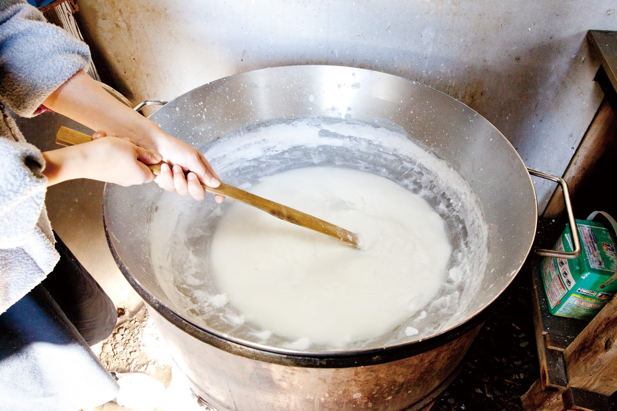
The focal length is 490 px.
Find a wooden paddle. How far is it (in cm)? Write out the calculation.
Pixel: (238, 195)
Opposite edges: (58, 131), (356, 239)
Span in the image = √((356 − 58)² + (239 − 131)²) = 317 px
Actual span ≈ 58.8 cm
Depth = focal length × actual span ÷ span in the image = 490 × 58.8 ÷ 317 = 90.9 cm
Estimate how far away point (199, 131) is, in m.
1.084
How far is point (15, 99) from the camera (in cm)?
78.6
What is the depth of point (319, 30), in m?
1.176
